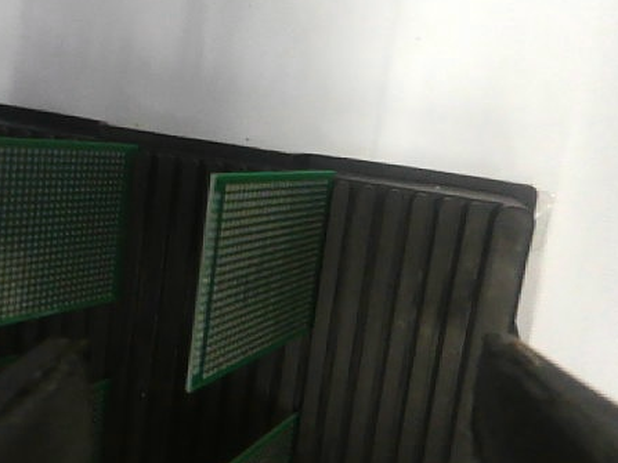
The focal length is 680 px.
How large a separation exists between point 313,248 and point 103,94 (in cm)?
11.9

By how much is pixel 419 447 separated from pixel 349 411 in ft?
0.094

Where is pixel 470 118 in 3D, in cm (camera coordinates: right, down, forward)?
(6.4, -4.5, 27.3)

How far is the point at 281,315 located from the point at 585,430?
154 millimetres

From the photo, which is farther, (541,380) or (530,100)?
(530,100)

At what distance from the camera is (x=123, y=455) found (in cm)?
26.7

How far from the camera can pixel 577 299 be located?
0.273 m

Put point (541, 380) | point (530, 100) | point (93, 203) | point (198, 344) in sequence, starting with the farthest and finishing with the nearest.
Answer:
point (530, 100) → point (93, 203) → point (198, 344) → point (541, 380)

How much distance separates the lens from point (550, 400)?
9.0 centimetres

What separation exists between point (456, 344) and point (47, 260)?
14.6 cm

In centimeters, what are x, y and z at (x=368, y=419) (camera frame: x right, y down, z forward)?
(2.2, 7.0, 25.5)

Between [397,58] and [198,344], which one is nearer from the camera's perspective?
[198,344]

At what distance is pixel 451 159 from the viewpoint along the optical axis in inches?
10.81

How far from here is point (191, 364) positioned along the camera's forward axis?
184 mm

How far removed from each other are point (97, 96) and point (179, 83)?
37mm

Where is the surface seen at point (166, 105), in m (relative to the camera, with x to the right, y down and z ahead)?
(-0.061, -0.053, 0.285)

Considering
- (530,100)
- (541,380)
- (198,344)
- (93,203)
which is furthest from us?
(530,100)

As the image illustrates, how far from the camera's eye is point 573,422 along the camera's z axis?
3.34 inches

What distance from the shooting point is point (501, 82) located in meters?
0.272

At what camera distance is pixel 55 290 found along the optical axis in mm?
232

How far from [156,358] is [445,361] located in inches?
4.29

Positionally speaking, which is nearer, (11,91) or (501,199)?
(501,199)

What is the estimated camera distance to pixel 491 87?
27.2 cm
